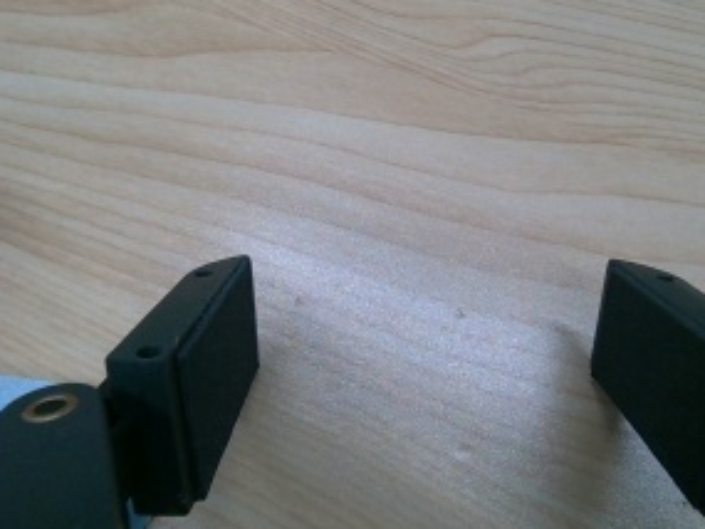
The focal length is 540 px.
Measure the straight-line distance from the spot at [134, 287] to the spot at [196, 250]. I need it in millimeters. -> 15 millimeters
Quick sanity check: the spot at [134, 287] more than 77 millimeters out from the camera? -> yes
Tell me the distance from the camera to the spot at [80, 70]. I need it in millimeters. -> 148 millimeters
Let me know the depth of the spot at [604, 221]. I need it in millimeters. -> 117 millimeters
